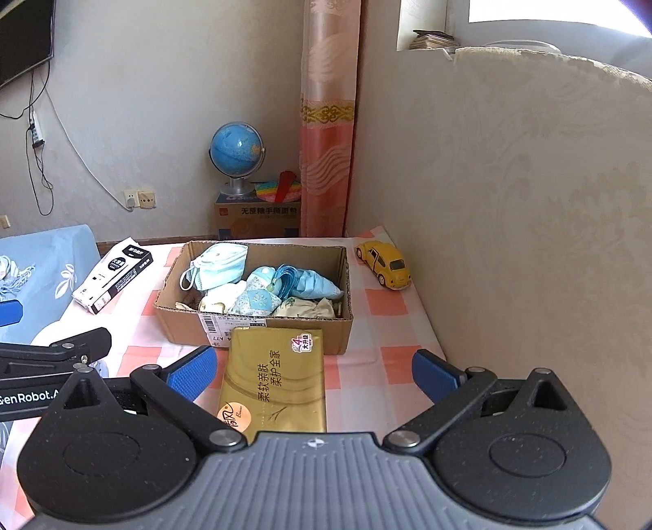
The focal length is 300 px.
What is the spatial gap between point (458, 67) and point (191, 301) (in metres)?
0.465

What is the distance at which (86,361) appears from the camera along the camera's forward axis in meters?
0.127

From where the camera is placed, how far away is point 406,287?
0.458m

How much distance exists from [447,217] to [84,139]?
151.9 cm

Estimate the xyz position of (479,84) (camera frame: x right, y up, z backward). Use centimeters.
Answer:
(17.9, 21.5, -24.7)

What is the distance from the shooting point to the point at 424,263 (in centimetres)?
43.8

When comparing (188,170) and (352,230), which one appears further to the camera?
(188,170)

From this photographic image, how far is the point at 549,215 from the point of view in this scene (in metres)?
0.188

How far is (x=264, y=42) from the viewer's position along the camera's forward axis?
89.9 cm

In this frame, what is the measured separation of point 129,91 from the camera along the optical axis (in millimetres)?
917

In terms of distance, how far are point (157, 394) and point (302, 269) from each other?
36.7 cm

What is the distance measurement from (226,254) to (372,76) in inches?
22.74

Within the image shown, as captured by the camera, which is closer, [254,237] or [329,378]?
[329,378]

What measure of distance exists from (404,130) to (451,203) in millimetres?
210

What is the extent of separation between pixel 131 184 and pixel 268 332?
1313mm

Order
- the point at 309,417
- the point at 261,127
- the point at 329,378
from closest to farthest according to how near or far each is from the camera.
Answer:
the point at 309,417, the point at 329,378, the point at 261,127

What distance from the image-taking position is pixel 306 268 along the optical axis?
43.3 cm

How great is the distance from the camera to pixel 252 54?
92.5 cm

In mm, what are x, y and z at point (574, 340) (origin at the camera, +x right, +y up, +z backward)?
(192, -45, -161)

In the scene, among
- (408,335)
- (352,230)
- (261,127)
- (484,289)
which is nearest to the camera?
(484,289)

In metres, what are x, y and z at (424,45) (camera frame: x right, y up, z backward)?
(0.184, 0.402, -0.383)

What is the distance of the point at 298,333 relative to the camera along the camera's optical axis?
1.003 ft

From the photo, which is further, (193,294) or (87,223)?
(87,223)
